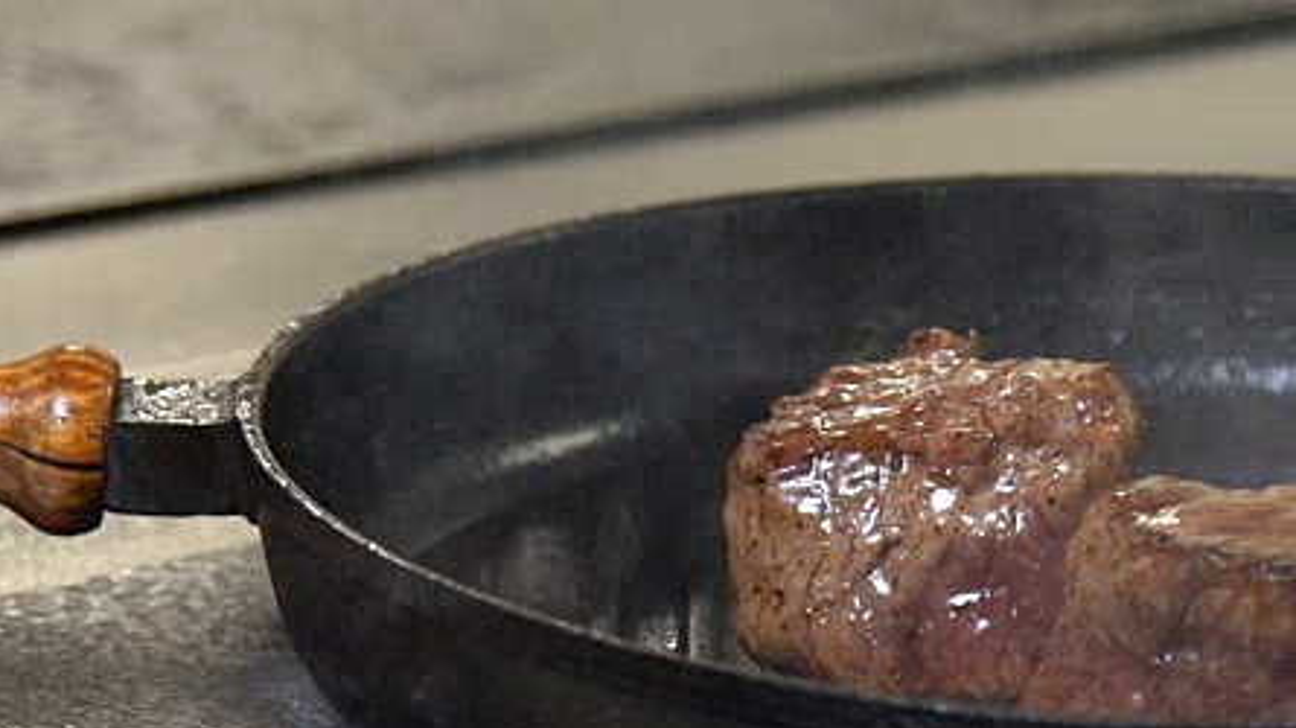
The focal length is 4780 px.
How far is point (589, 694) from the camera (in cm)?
81.2
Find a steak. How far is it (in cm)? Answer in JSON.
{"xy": [921, 516], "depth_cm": 91.2}
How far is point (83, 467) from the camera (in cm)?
92.0
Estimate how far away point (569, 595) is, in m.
1.017
